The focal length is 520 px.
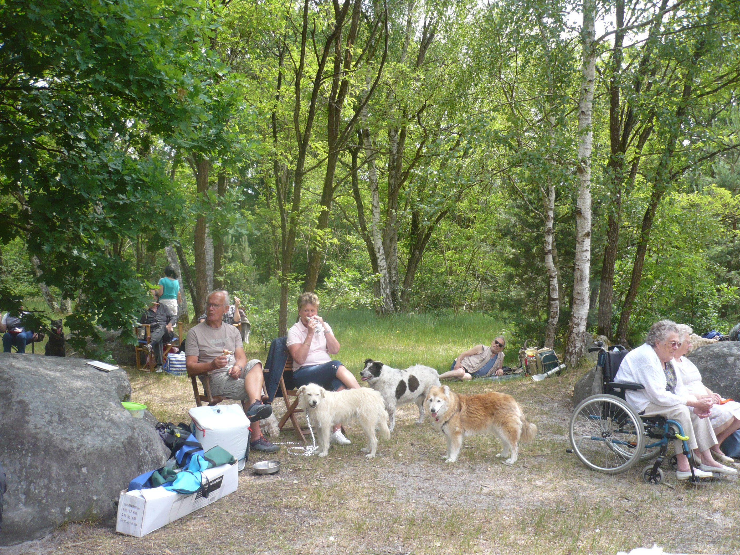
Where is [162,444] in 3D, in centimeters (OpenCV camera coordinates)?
(-155, 124, 384)

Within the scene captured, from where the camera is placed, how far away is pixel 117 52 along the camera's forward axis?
407cm

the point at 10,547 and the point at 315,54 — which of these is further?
the point at 315,54

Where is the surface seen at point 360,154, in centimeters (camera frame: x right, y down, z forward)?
(-34, -448, 1886)

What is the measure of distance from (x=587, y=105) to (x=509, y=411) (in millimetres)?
5423

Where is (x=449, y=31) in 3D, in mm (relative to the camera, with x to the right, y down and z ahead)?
(2256, -6968, 14617)

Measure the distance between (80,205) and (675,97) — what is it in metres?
8.69

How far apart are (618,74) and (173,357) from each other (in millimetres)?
8065

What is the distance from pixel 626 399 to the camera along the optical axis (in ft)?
14.0

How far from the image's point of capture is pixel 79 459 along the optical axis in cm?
321

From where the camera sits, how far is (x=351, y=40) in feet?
31.1

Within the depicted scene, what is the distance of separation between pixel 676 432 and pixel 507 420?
1264 millimetres

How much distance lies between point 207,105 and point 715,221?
10.6 meters

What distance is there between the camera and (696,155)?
8.25 meters

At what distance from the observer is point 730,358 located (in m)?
5.34

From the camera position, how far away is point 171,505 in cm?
327

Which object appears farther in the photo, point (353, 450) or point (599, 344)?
point (599, 344)

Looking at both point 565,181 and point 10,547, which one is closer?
point 10,547

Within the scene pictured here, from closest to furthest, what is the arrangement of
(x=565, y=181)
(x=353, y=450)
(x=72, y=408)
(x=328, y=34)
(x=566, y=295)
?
(x=72, y=408)
(x=353, y=450)
(x=565, y=181)
(x=566, y=295)
(x=328, y=34)

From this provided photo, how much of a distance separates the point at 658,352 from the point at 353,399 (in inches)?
101

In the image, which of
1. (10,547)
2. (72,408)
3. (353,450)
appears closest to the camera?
(10,547)

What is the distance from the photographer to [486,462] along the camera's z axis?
4.55 metres

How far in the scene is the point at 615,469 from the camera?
4105mm
